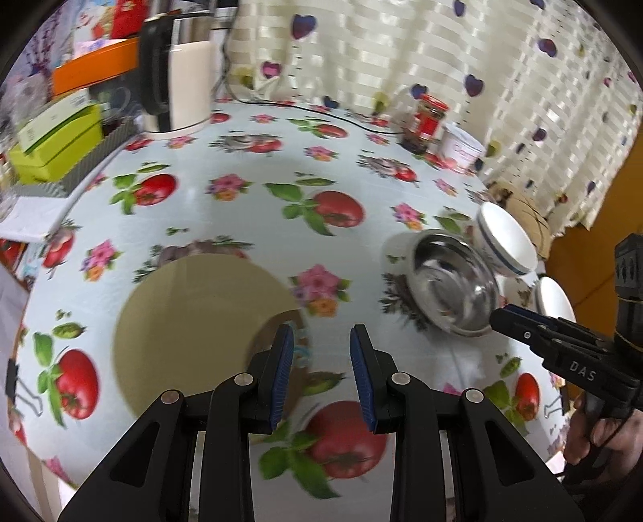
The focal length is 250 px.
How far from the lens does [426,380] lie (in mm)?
195

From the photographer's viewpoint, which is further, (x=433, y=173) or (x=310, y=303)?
(x=433, y=173)

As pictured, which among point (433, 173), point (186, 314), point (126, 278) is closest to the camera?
point (186, 314)

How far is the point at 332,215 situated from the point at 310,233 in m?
0.043

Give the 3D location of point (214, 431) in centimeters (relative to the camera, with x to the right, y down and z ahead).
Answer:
(-2.8, 4.3, 5.1)

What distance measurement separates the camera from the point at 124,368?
123 mm

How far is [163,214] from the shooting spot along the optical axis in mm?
239

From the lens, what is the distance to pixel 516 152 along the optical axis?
49.6cm

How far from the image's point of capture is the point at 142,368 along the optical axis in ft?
0.438

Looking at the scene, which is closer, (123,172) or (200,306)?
(200,306)

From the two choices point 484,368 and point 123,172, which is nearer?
point 484,368

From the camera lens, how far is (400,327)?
222mm

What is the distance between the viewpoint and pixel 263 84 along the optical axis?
0.461 meters

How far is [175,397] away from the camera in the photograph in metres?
0.062

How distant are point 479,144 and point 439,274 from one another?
16.70 inches

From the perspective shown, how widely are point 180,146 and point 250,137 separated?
0.122 metres

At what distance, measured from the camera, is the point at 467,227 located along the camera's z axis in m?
0.349

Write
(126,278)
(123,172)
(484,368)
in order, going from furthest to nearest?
(123,172), (484,368), (126,278)

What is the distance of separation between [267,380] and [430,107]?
0.524 meters

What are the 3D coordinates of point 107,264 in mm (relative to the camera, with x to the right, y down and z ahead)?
(-223, -5, 189)

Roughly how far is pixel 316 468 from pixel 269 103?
657 mm

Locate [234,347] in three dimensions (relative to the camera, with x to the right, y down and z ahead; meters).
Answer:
(-0.061, 0.056, 0.164)

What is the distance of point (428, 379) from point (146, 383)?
23.3cm
